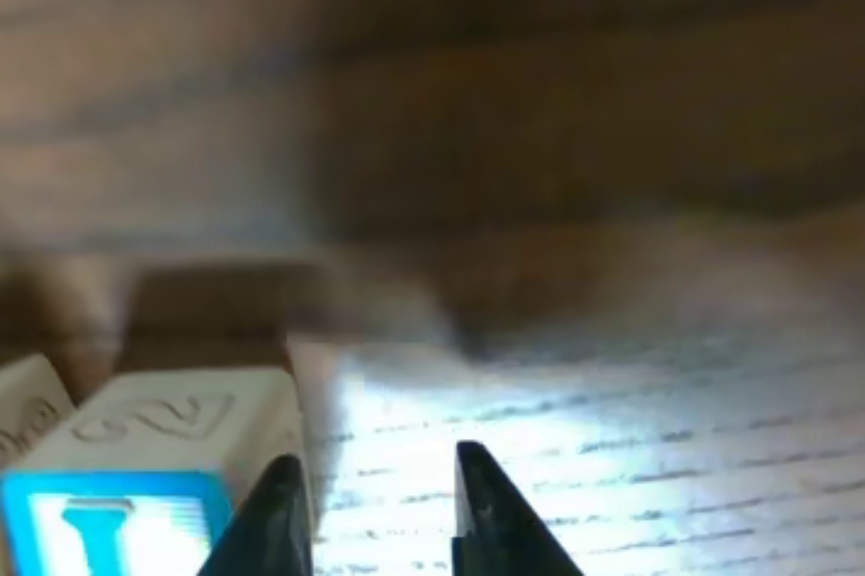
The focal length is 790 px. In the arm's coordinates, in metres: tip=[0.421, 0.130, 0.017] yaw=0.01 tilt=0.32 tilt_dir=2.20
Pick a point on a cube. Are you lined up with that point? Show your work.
Cube: at (125, 492)
Spot straight below the gripper: (386, 438)
Offset right in the picture ≈ -0.026 m
Offset up in the picture ≈ 0.004 m
Picture right, in the arm's axes = (cos(yaw), sin(yaw)) = (cos(0.01), sin(0.01)) = (1.000, 0.010)
Picture up, in the arm's axes = (-sin(yaw), cos(yaw)) = (-0.010, 1.000)
Move = offset right × picture right + offset up × picture up = -0.026 × (1.000, 0.010) + 0.004 × (-0.010, 1.000) = (-0.026, 0.004) m
Goal = tip + move = (0.421, 0.130) + (-0.026, 0.004) = (0.395, 0.134) m
Length of the move = √((-0.026)² + 0.004²) = 0.026 m
Lined up (within 0.02 m)? 0.026 ≥ 0.02, so no
